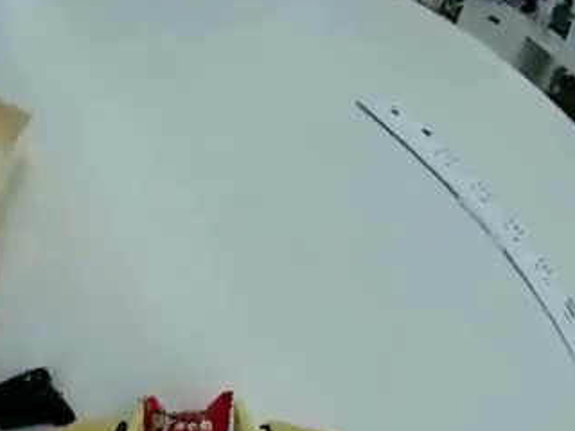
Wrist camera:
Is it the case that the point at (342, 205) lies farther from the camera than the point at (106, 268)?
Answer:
Yes.
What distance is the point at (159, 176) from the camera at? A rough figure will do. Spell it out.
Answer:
Twenty-two centimetres.
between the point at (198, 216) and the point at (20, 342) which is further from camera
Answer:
The point at (198, 216).
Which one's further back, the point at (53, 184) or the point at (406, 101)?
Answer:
The point at (406, 101).
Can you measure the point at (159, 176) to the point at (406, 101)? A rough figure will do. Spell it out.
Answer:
Twenty-seven centimetres.
